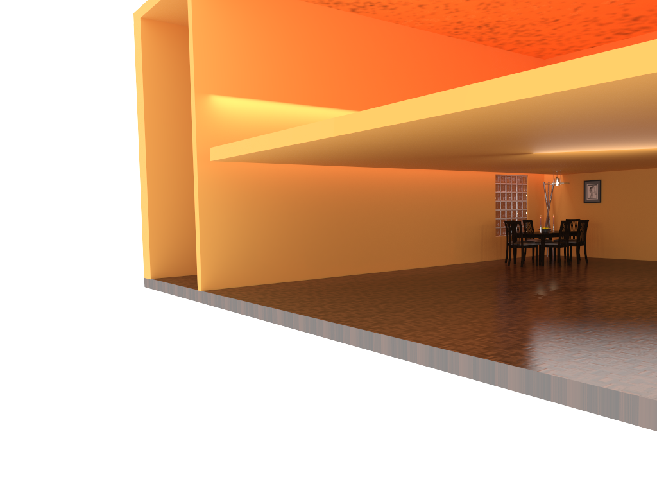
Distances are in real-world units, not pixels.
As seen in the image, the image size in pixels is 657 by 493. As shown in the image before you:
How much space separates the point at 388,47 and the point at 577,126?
5.36m

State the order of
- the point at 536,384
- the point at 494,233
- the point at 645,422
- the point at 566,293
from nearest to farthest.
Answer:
the point at 645,422 → the point at 536,384 → the point at 566,293 → the point at 494,233

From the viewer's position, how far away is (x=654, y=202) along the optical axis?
10.5 metres

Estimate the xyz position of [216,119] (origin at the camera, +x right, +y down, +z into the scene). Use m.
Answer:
(-1.53, -1.73, 7.77)

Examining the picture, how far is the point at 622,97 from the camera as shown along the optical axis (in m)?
3.60

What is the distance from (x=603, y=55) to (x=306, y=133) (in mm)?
2932

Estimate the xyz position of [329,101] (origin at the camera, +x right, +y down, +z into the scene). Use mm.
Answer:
(15, -2256, 8874)

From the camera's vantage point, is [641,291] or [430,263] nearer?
[641,291]

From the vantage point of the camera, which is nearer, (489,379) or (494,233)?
(489,379)

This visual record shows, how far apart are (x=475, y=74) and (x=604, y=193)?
3502mm

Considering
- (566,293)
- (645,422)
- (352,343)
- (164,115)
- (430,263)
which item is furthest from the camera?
(430,263)

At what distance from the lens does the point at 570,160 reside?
8406 mm

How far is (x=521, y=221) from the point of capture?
470 inches

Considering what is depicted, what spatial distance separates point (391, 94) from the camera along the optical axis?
962 centimetres

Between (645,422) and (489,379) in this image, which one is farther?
(489,379)

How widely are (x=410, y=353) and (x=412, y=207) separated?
579 cm

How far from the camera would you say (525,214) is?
12012 mm

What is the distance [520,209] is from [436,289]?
5.41 meters

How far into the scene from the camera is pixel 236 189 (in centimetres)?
797

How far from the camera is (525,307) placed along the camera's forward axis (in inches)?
232

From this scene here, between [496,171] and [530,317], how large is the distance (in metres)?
5.69

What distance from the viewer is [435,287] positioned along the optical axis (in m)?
7.54

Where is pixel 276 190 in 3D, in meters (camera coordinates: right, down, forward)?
(-0.76, -0.82, 8.37)
